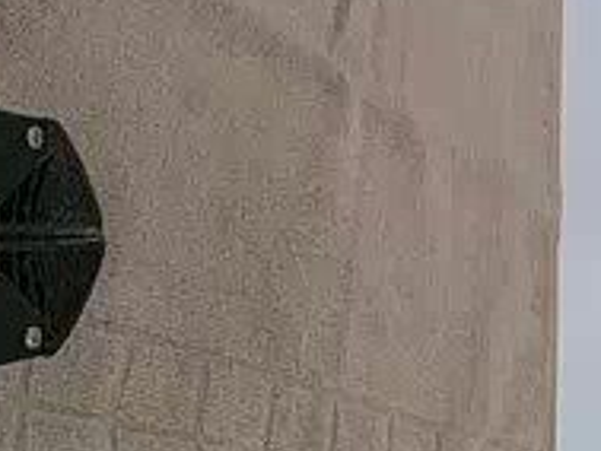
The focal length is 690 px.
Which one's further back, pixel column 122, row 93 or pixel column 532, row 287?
Pixel column 532, row 287.
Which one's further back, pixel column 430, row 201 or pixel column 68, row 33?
Pixel column 430, row 201.
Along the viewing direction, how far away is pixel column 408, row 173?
0.330 meters.
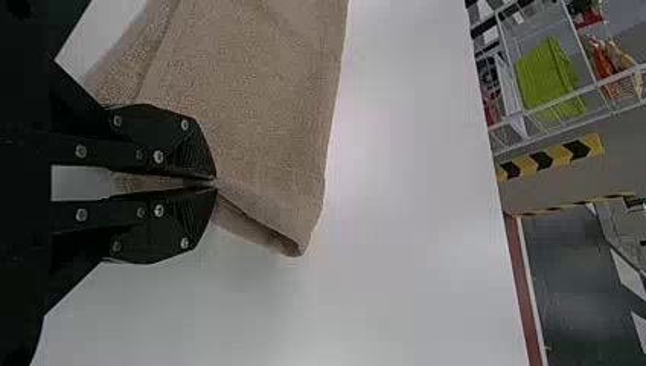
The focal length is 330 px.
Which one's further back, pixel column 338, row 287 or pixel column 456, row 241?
Pixel column 456, row 241.
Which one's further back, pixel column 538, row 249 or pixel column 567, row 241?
Pixel column 567, row 241.
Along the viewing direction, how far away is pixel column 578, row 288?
3.521 meters.
